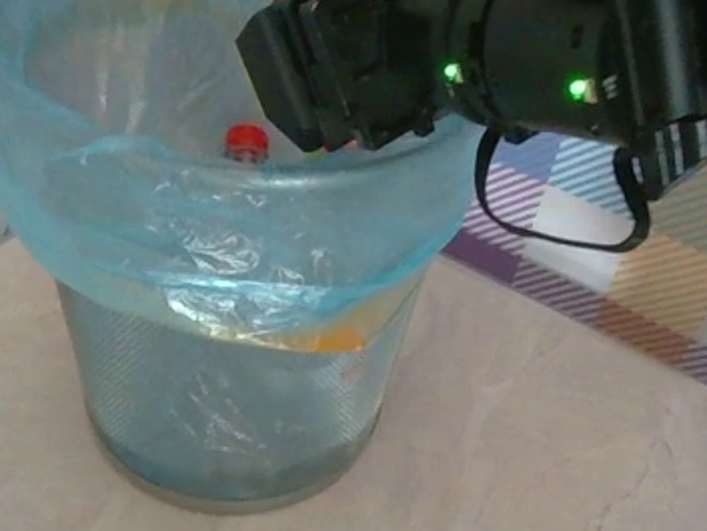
Q: How far off is pixel (621, 101) from whoever took this picture? [inches]
A: Roughly 8.6 inches.
Q: Let me know the depth of pixel (221, 87). [inches]
A: Roughly 21.8 inches.
Q: Identify the one closer to the camera: pixel (255, 205) or pixel (389, 353).
A: Pixel (255, 205).
Q: In the actual world, pixel (243, 131) is how far from pixel (645, 101)? [inches]
A: Roughly 15.1 inches.
Q: Pixel (645, 101) is how far from the camera? [inches]
A: Roughly 8.6 inches.
Q: Which one is deeper in the image, pixel (243, 131) or pixel (255, 431)?
A: Pixel (243, 131).
Q: Find the real distance, not the image one, between pixel (621, 101) and pixel (255, 205). [inches]
A: Roughly 6.1 inches.
Q: If you measured straight from pixel (221, 87) to pixel (389, 353) with a ruler, what would you get? [inches]
A: Roughly 8.8 inches.
